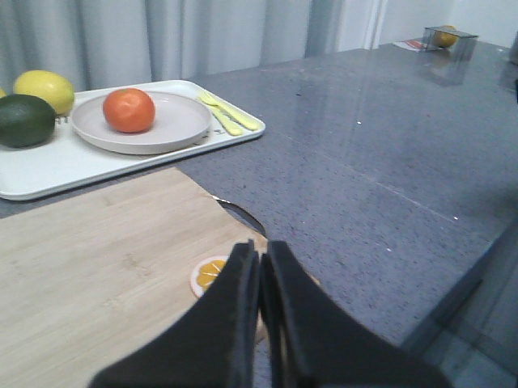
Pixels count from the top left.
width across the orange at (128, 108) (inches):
3
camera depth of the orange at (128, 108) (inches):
22
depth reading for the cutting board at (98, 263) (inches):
14
